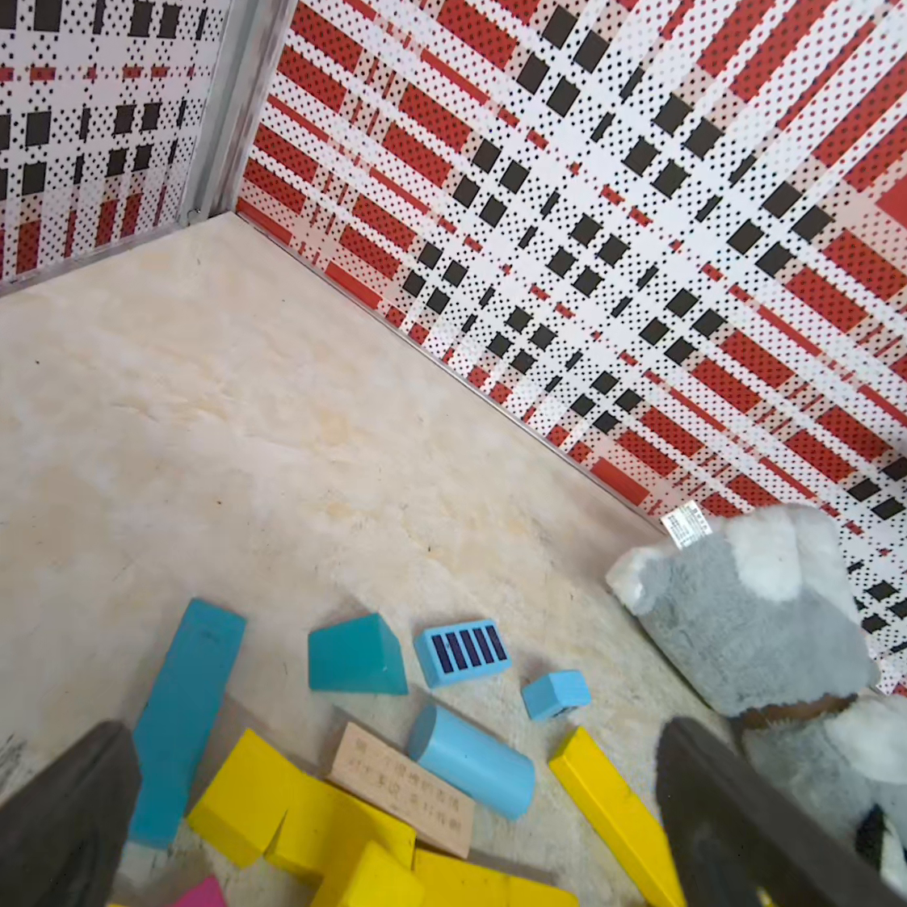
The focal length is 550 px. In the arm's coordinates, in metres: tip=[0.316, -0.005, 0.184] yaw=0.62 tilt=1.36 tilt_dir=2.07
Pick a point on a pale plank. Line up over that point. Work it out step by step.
Pale plank: pixel (401, 787)
Spot straight below the gripper: below the picture
Offset right in the picture ≈ 0.092 m
Offset up in the picture ≈ 0.053 m
Picture right, in the arm's axes = (cos(yaw), sin(yaw)) = (cos(0.62), sin(0.62)) = (0.814, 0.581)
Picture up, in the arm's axes = (-sin(yaw), cos(yaw)) = (-0.581, 0.814)
Move = offset right · picture right + offset up · picture up = 0.092 · (0.814, 0.581) + 0.053 · (-0.581, 0.814) = (0.044, 0.097) m
New position = tip + move = (0.316, -0.005) + (0.044, 0.097) = (0.360, 0.092) m
Distance to move = √(0.044² + 0.097²) = 0.107 m
Lined up before moving (within 0.02 m)? 0.107 ≥ 0.02, so no
